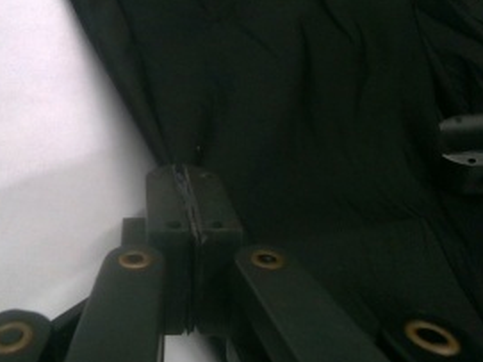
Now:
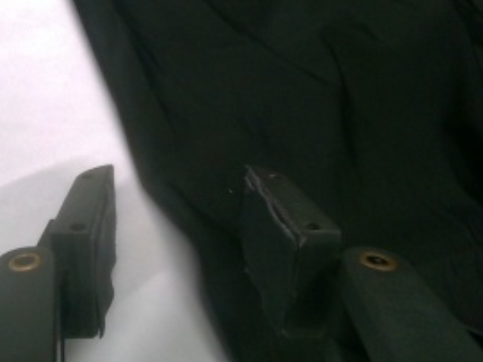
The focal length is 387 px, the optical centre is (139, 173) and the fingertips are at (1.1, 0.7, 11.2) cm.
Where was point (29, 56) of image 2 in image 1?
[18, 26]
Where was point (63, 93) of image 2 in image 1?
[52, 63]
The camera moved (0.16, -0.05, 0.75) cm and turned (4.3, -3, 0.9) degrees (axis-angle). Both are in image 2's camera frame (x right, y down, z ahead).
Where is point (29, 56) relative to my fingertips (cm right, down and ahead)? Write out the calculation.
In image 1: (18, 26)
Lens distortion: small
Without the rotation = (18, 26) rotated by (-4.3, 3, -0.9) degrees = (41, 62)
Shift in x = 41 - 29 = 12 px
Pixels from centre = 41 - 139 = -98 px
Depth = (focal length * move right - pixels from centre * move ahead) / shift = (387 * 0.16 - (-98) * 0.75) / 12 = (61.92 - (-73.5)) / 12 = 135.42 / 12 = 11.3 cm
Right of the camera = (x - centre x) * depth / focal length = (29 - 139) * 11.3 / 387 = -3.2 cm
Down from the camera = (y - centre y) * depth / focal length = (56 - 173) * 11.3 / 387 = -3.4 cm
From the fingertips = (right, down, depth) - fingertips = (-3.2, -3.4, 11.3) - (1.1, 0.7, 11.2) = (-4.3, -4.1, 0.1) cm
Between the fingers? no
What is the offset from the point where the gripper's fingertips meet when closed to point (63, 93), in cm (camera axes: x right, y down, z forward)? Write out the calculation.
In image 1: (52, 63)
Lens distortion: small
Without the rotation = (52, 63) rotated by (-4.3, 3, -0.9) degrees = (73, 96)
Shift in x = 73 - 63 = 10 px
Pixels from centre = 73 - 139 = -66 px
Depth = (focal length * move right - pixels from centre * move ahead) / shift = (387 * 0.16 - (-66) * 0.75) / 10 = (61.92 - (-49.5)) / 10 = 111.42 / 10 = 11.1 cm
Right of the camera = (x - centre x) * depth / focal length = (63 - 139) * 11.1 / 387 = -2.2 cm
Down from the camera = (y - centre y) * depth / focal length = (93 - 173) * 11.1 / 387 = -2.3 cm
From the fingertips = (right, down, depth) - fingertips = (-2.2, -2.3, 11.1) - (1.1, 0.7, 11.2) = (-3.3, -3.0, -0.1) cm
Between the fingers? no
